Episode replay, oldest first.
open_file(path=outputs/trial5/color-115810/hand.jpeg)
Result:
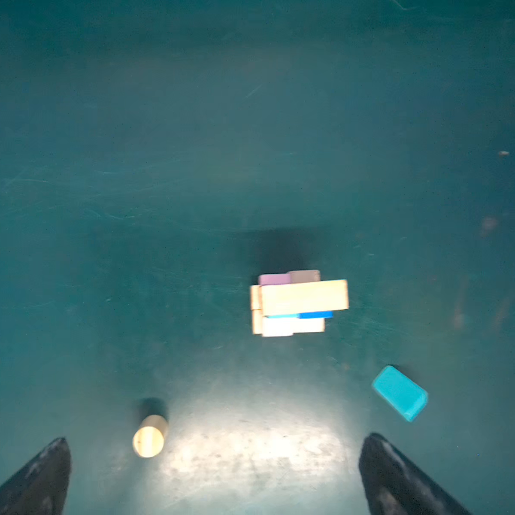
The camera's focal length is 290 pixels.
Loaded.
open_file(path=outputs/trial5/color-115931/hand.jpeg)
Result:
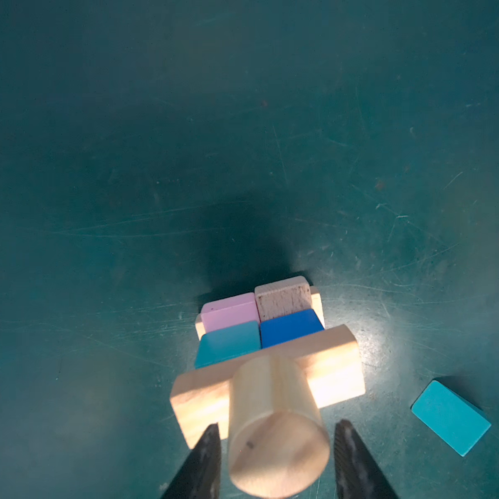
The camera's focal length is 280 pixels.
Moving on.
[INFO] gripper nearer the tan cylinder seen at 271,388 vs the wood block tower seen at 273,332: The tan cylinder
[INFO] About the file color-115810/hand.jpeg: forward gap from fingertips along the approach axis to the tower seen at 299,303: 154 millimetres
